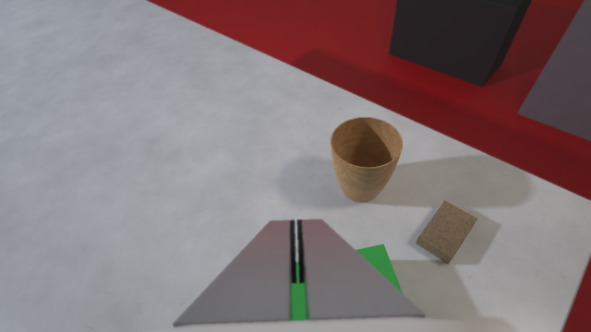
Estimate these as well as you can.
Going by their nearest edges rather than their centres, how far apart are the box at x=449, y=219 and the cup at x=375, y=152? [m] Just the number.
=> 0.057
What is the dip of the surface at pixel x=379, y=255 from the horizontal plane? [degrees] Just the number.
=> 0
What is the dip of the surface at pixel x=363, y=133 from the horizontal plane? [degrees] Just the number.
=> 85
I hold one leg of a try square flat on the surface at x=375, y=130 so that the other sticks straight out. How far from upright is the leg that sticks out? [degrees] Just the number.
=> 86
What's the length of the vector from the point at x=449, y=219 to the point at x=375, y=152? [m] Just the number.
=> 0.105
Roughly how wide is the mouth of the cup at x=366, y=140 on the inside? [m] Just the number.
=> 0.068
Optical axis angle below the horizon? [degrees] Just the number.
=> 51
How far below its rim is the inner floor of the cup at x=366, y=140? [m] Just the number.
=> 0.077
